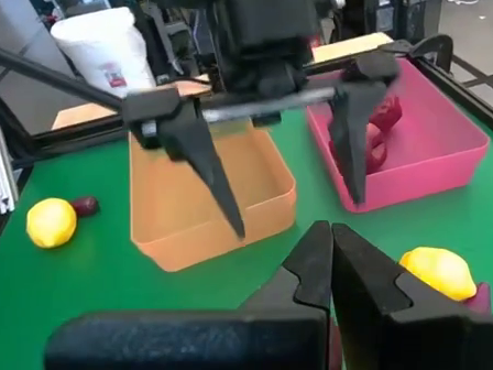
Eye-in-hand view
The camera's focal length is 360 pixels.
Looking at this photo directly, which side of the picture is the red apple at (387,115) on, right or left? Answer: Right.
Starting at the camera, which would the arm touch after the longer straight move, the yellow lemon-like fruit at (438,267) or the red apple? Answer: The red apple.
